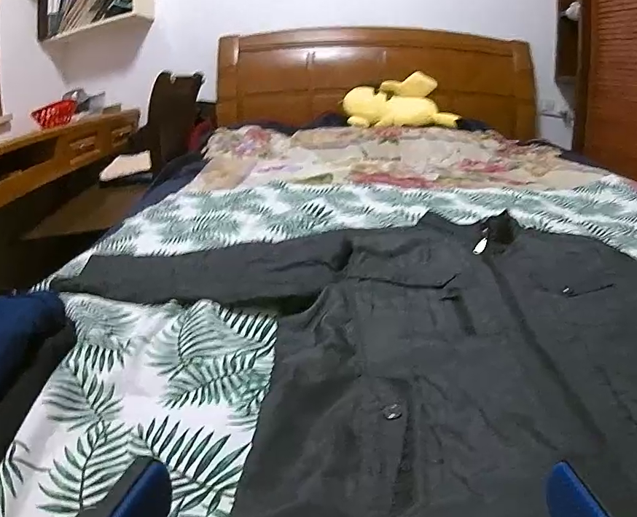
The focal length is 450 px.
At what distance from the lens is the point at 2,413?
0.28m

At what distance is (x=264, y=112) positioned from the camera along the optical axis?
1924 mm

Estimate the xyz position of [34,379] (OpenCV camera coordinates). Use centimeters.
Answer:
(-25.8, 9.5, 33.2)

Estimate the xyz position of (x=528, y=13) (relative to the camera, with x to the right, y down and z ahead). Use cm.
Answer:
(98.3, -127.5, 181.6)

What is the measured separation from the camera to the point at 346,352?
0.40m

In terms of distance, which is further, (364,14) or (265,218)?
(364,14)

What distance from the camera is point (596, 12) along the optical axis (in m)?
1.38

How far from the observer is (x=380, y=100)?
1764 millimetres

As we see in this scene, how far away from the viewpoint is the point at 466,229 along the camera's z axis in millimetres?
682

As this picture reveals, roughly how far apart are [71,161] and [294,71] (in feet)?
3.33

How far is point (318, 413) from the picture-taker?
0.31 meters

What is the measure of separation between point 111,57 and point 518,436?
2359 mm

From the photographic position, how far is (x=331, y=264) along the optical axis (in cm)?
55.5

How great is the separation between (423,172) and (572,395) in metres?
1.04

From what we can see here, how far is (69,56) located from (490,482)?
251.5cm

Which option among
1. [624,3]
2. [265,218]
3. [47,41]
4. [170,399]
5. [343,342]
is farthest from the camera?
[47,41]

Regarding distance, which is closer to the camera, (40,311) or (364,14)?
(40,311)

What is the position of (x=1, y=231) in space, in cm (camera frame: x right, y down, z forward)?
(-98.5, -12.7, 113.5)

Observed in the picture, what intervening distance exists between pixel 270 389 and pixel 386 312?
0.579ft

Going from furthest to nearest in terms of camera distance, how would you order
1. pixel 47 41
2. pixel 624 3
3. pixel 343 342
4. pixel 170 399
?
1. pixel 47 41
2. pixel 624 3
3. pixel 343 342
4. pixel 170 399

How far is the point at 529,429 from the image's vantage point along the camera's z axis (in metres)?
0.28

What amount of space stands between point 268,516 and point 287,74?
1.95 metres
